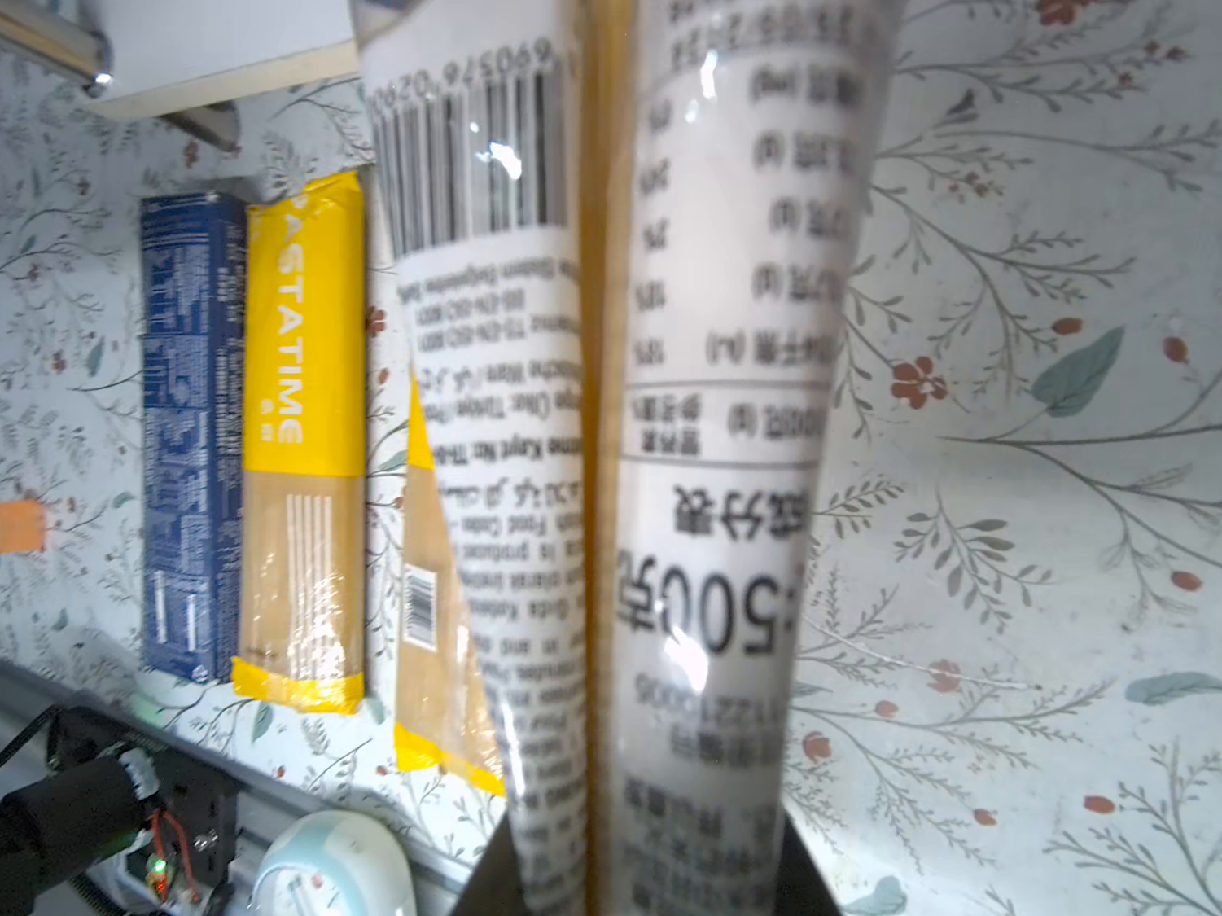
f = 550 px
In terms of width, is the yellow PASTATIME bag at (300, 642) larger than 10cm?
Nope
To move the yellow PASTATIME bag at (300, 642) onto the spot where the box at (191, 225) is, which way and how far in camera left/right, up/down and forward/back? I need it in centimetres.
left 6.7, up 21.9 and forward 0.8
